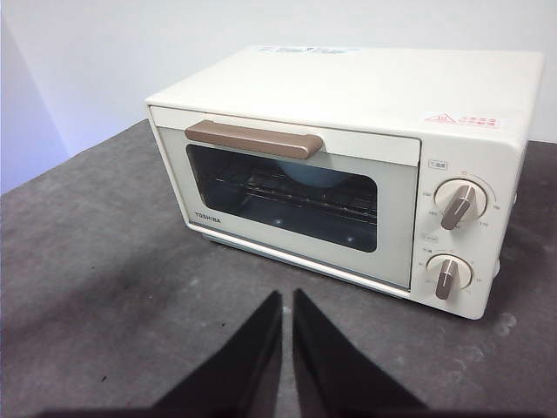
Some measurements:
nearer of the knob located at 461,199 and the handle located at 283,144:
knob
the knob located at 461,199 width, estimated (cm):
3.3
